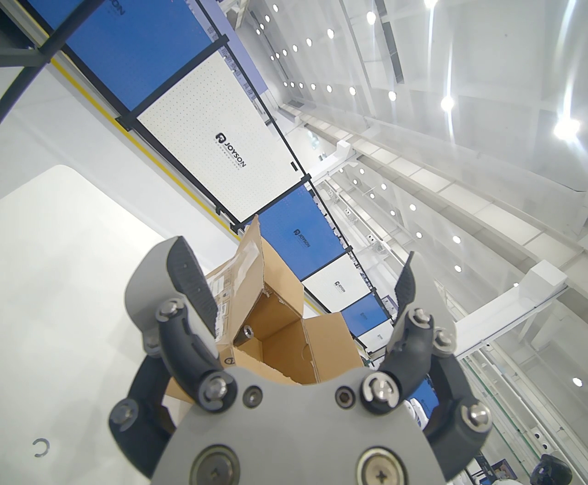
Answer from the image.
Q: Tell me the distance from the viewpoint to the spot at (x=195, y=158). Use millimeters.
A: around 2265 millimeters
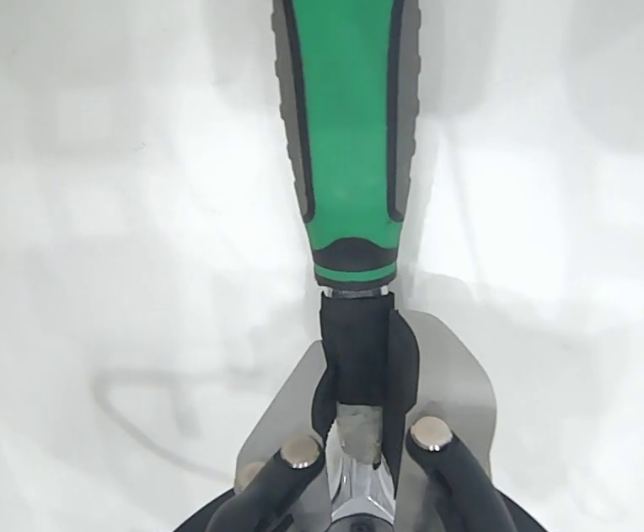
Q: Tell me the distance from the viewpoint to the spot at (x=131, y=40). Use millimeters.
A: around 120 millimeters
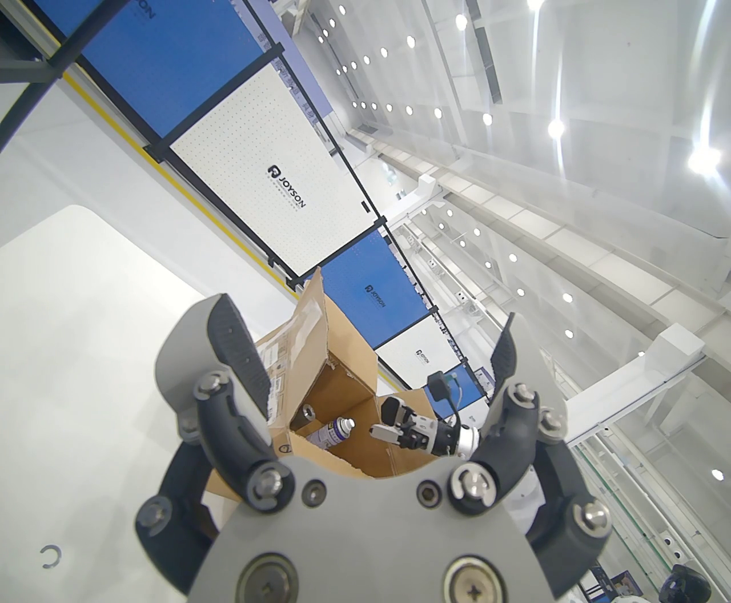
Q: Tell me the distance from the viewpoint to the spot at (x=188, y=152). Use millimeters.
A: around 1986 millimeters
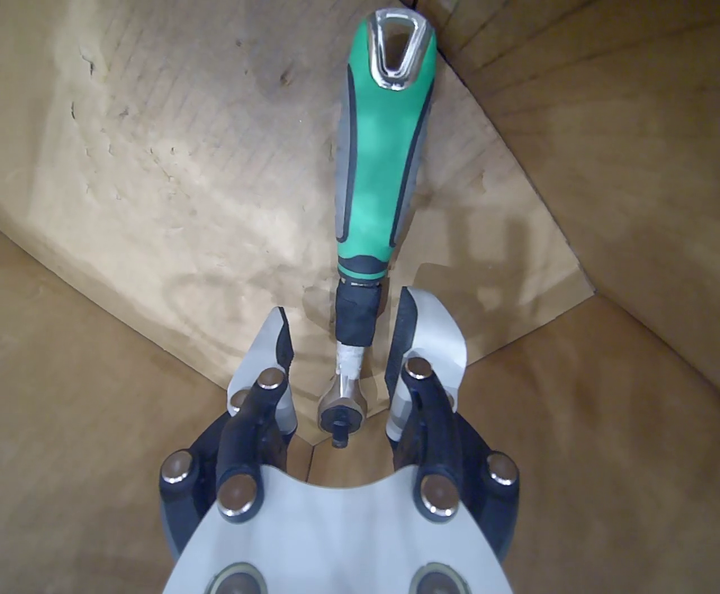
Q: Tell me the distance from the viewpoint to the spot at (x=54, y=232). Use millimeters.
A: around 148 millimeters
